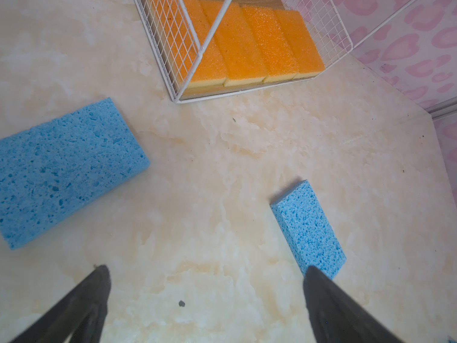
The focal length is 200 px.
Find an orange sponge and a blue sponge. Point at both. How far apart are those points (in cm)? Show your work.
Orange sponge: pixel (296, 33), depth ~ 35.4 cm
Blue sponge: pixel (42, 172), depth ~ 16.7 cm
Difference across the image ~ 36.4 cm
Depth difference = 35.4 - 16.7 = 18.7 cm
Straight-line distance = sqrt(difference across the image**2 + depth difference**2) = sqrt(36.4**2 + 18.7**2) = 40.9 cm
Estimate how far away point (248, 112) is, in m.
0.30
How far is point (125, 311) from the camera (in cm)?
17.9
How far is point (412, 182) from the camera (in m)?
0.46
